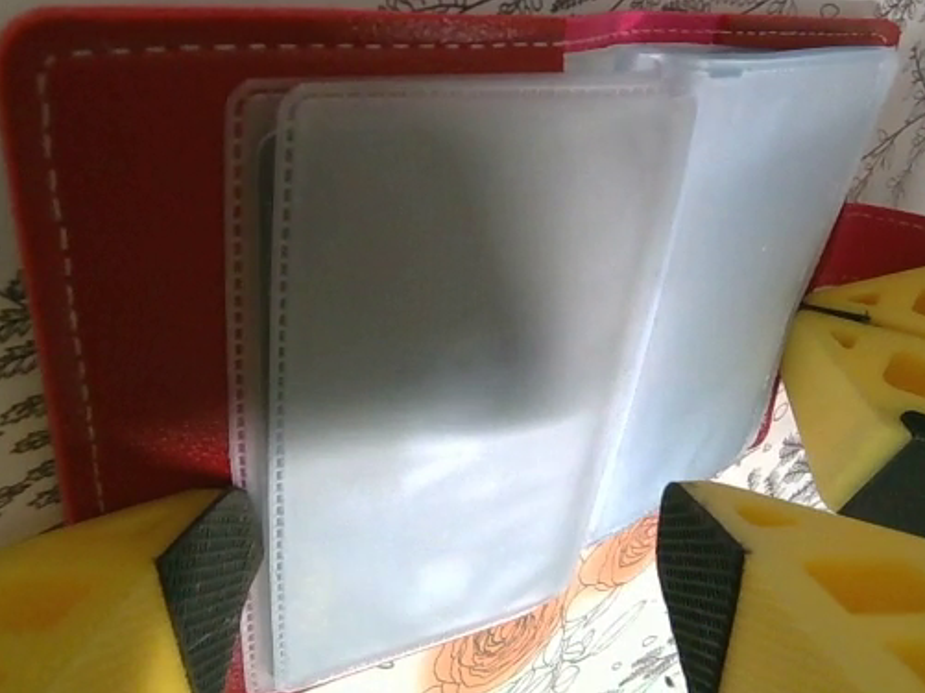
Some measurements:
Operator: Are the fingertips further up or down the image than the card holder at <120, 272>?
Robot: down
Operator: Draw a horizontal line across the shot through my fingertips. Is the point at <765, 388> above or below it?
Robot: above
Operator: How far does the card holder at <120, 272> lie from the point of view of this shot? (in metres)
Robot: 0.073
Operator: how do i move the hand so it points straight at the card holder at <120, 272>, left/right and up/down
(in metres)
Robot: left: 0.034, up: 0.038
